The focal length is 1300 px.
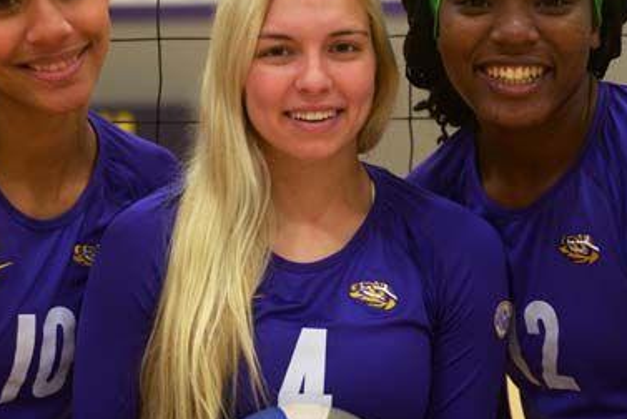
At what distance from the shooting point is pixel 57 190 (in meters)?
2.05

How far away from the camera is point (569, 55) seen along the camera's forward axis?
1.88 metres

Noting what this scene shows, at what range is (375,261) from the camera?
1902 millimetres

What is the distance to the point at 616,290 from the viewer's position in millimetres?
1910

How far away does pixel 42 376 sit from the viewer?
79.3 inches

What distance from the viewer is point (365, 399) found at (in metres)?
1.84

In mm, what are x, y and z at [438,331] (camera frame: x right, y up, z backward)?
(183, -179, -1905)

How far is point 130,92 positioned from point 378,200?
18.2 ft

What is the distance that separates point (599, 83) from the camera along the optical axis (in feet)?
6.63

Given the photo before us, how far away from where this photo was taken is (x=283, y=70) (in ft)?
6.07

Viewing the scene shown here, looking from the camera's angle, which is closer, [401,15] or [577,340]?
[577,340]

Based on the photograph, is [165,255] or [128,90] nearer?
[165,255]

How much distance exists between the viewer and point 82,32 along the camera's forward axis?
195 centimetres

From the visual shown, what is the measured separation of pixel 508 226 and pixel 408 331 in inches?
10.6

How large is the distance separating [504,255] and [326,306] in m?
0.30

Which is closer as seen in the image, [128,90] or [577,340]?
[577,340]

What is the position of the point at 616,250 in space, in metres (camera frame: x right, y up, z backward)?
(0.44, -0.06, -1.90)

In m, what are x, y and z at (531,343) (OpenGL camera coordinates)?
(0.33, -0.21, -2.00)

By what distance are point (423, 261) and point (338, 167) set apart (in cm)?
20

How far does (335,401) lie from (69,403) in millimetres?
509

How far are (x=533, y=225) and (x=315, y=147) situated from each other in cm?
37
